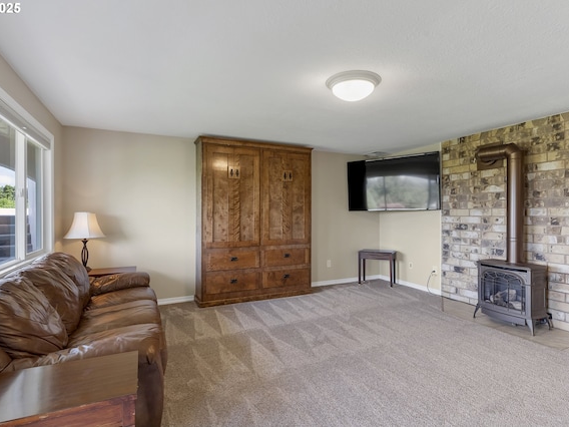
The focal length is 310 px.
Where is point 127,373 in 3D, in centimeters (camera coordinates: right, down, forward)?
(-61, 62, 124)

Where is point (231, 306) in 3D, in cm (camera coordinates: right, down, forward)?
(-69, 123, 418)

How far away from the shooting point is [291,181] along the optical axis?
4.72m

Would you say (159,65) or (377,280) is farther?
(377,280)

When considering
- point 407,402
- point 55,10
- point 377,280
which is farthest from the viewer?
point 377,280

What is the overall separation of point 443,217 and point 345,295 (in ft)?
6.18

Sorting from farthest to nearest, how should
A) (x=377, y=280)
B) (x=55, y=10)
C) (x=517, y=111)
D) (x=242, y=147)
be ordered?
(x=377, y=280) > (x=242, y=147) > (x=517, y=111) > (x=55, y=10)

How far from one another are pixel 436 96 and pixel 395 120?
30.6 inches

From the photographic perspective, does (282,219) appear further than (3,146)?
Yes

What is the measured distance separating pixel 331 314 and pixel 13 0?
3730mm

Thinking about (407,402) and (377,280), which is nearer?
(407,402)

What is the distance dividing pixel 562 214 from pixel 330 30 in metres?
3.23

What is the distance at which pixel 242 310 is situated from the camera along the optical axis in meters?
4.01

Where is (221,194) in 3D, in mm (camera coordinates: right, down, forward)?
(-846, -254, 4272)

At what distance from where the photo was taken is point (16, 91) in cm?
245

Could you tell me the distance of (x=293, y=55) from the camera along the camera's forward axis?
2120 millimetres

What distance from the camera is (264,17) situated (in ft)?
5.63

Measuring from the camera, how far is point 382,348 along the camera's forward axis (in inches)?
112

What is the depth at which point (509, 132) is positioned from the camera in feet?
12.2

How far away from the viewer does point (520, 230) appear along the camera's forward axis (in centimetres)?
339

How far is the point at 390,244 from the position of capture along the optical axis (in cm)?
563

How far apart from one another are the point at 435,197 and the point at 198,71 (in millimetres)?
3681

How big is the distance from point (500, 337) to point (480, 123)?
2.40 meters
